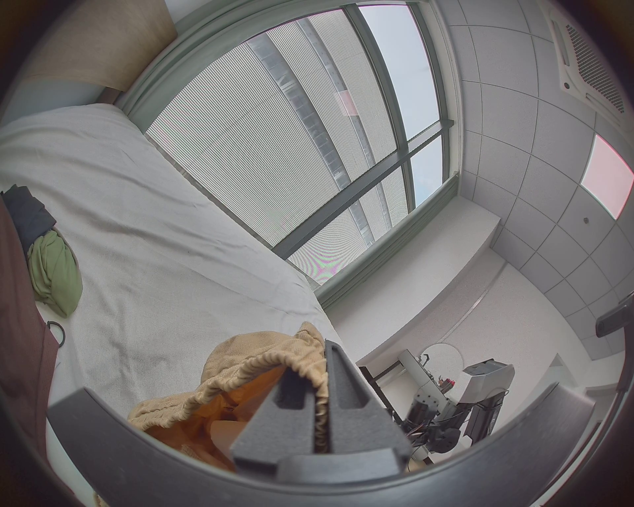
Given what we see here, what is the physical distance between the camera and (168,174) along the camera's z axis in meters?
0.619

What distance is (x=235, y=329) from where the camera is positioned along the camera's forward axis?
0.435 m

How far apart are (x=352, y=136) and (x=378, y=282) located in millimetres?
1713

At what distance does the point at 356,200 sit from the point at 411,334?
84.15 inches

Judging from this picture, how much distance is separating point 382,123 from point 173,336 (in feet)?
6.310

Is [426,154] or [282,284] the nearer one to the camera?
[282,284]

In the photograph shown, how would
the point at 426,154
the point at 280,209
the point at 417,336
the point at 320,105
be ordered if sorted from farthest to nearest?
the point at 417,336, the point at 426,154, the point at 280,209, the point at 320,105

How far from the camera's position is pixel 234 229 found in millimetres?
971

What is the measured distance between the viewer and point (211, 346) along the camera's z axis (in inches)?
12.86

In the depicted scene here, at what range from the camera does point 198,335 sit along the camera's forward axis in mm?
317

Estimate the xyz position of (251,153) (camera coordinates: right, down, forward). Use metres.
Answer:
(-0.438, -0.668, 1.008)

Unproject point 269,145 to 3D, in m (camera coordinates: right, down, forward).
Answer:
(-0.318, -0.741, 1.029)

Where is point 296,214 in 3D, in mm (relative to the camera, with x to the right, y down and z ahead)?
(-181, -350, 1481)

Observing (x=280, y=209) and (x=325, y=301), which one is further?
(x=325, y=301)

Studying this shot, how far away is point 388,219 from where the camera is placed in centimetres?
195.7

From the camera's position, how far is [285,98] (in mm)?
872

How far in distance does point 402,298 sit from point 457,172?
78.58 inches

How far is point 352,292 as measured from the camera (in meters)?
2.238

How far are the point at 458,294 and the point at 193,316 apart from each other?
3.126m

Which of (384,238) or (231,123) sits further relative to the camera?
(384,238)

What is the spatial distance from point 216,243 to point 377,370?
2.732 metres

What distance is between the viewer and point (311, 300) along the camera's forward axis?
134.6cm

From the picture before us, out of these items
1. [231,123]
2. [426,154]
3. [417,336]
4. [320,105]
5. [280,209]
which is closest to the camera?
[231,123]
